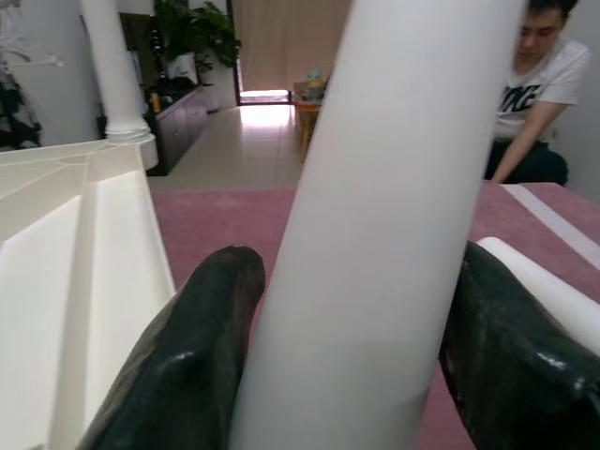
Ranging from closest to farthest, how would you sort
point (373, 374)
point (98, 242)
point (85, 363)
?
1. point (373, 374)
2. point (85, 363)
3. point (98, 242)

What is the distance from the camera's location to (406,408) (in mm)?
65

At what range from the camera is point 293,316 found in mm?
68

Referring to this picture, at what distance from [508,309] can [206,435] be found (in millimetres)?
54

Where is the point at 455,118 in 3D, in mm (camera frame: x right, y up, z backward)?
(28, 18, -66)

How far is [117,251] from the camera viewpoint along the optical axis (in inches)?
9.64

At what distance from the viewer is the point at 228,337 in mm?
67

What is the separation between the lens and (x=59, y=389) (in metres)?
0.136

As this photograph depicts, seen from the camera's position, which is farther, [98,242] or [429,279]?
[98,242]

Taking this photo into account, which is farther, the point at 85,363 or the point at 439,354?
the point at 85,363

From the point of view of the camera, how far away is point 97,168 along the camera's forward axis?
359mm

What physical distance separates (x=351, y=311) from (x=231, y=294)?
0.078 feet

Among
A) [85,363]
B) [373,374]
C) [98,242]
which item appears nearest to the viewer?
[373,374]

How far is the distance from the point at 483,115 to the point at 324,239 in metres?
0.037

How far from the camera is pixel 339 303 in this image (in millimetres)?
65

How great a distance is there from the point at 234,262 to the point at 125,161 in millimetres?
333

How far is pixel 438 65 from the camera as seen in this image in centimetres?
6.6

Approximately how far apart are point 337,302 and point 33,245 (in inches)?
10.83

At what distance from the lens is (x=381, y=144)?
0.065 metres

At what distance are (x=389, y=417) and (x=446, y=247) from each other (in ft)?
0.102

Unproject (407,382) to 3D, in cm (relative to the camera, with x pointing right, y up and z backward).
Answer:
(1.9, -2.9, -6.5)

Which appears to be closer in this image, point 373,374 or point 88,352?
point 373,374

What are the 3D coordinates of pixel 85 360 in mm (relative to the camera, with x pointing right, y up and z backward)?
(-95, -63, -165)
